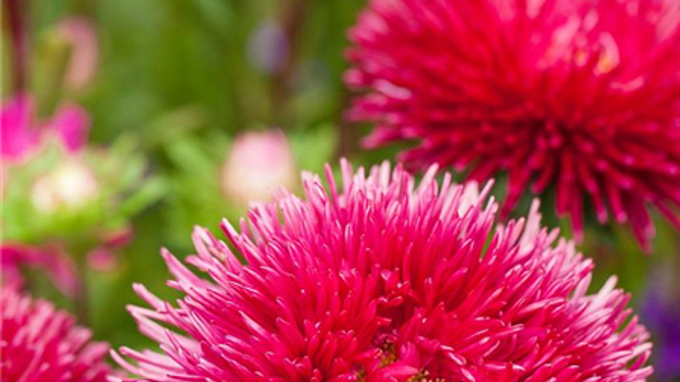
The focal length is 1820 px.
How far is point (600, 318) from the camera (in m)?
0.265
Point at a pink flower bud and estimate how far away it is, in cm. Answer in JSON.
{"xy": [257, 168], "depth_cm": 37.4}
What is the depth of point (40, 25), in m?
0.431
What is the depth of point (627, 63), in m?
0.309
